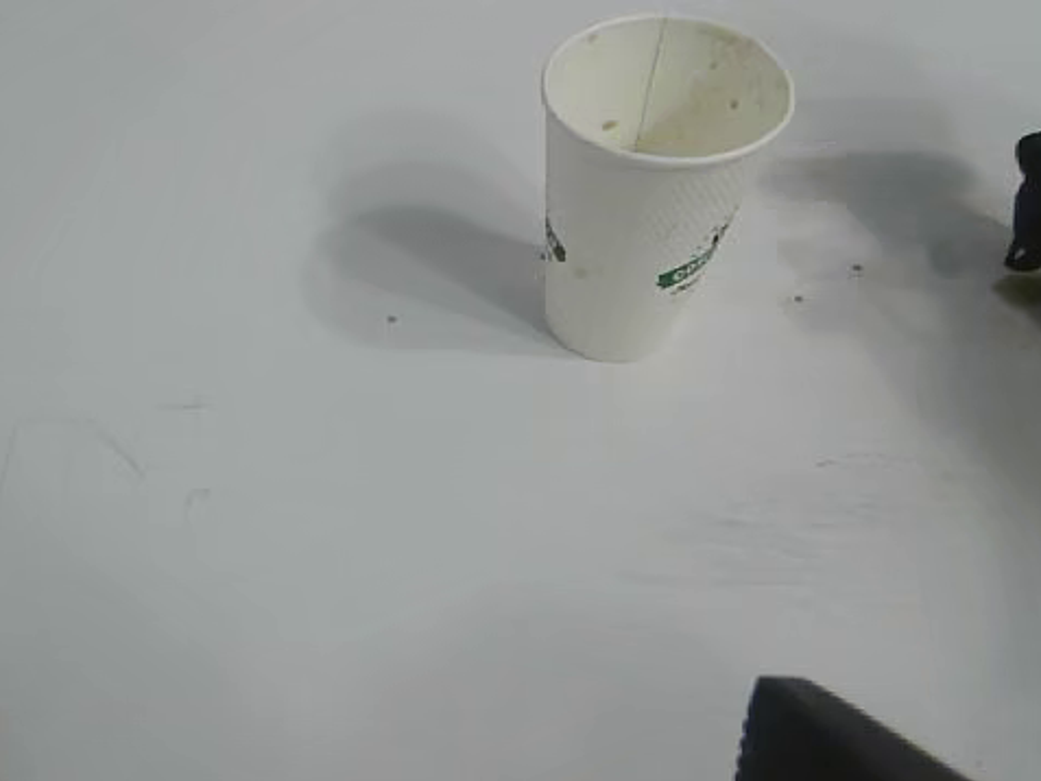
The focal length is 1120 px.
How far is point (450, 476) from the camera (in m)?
0.46
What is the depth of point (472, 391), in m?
0.49
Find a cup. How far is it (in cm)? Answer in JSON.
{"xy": [666, 107], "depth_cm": 47.3}
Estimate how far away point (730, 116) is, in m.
0.45
